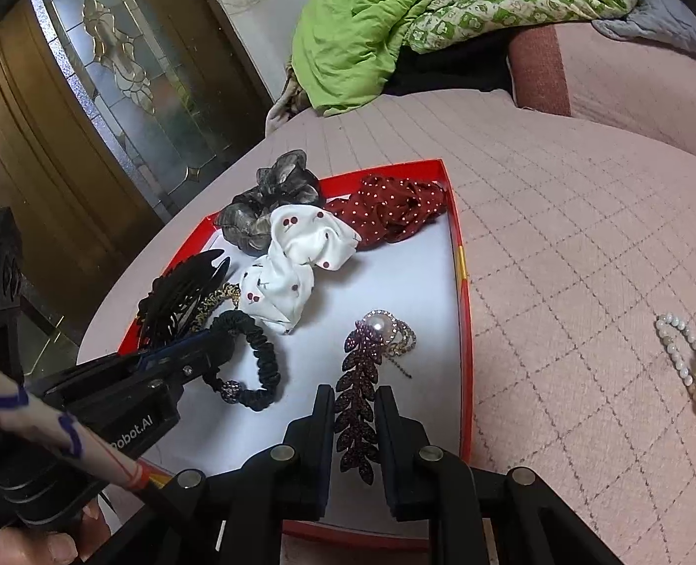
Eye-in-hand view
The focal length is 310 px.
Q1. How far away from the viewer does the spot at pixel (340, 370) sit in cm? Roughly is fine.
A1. 15 centimeters.

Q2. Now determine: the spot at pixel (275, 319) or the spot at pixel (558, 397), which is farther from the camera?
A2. The spot at pixel (275, 319).

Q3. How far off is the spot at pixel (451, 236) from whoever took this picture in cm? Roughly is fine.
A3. 19 centimeters.

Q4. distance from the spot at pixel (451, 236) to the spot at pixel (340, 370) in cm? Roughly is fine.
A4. 11 centimeters.

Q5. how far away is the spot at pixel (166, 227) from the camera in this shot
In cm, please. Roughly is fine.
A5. 51 centimeters.

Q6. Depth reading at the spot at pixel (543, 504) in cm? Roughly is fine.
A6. 5 centimeters.

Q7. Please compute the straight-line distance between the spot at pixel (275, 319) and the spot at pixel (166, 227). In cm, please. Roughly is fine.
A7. 49 centimeters.

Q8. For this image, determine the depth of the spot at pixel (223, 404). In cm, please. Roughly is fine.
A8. 16 centimeters.

